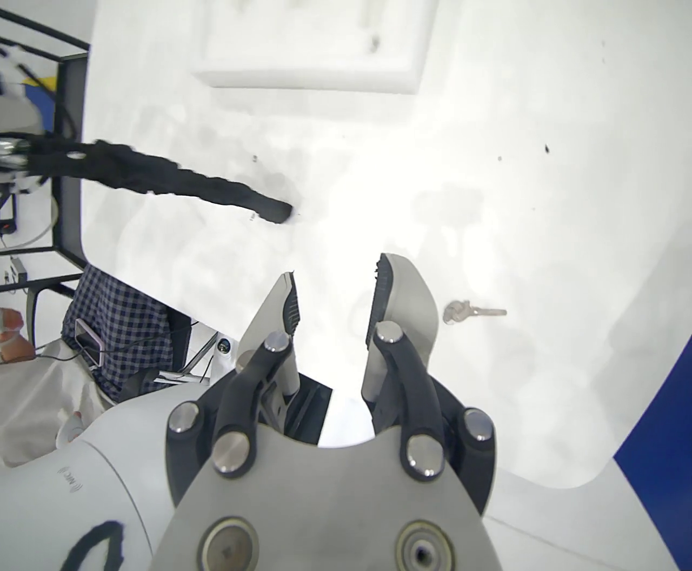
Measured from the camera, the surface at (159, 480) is 28.4 cm away.
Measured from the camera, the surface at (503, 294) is 27.9 cm away.
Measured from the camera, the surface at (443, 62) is 26.4 cm away.
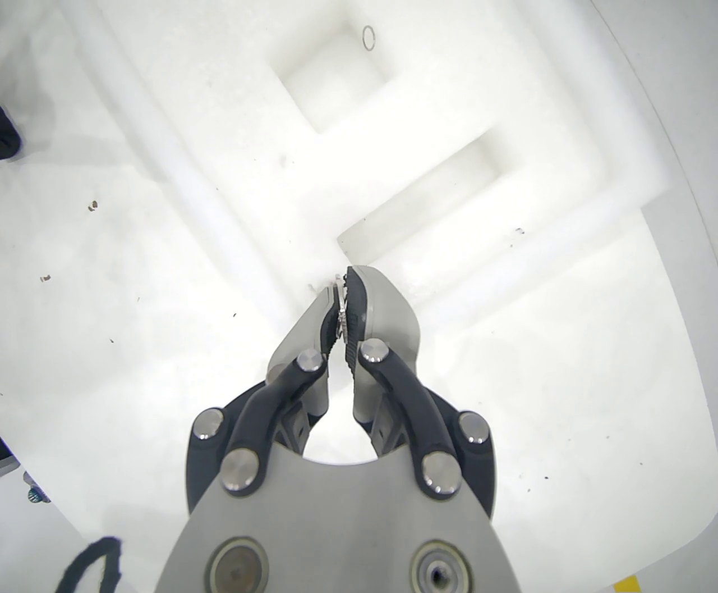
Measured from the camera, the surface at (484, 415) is 19.0 cm away.
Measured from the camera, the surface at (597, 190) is 13.4 cm away.
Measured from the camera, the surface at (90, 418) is 22.7 cm away.
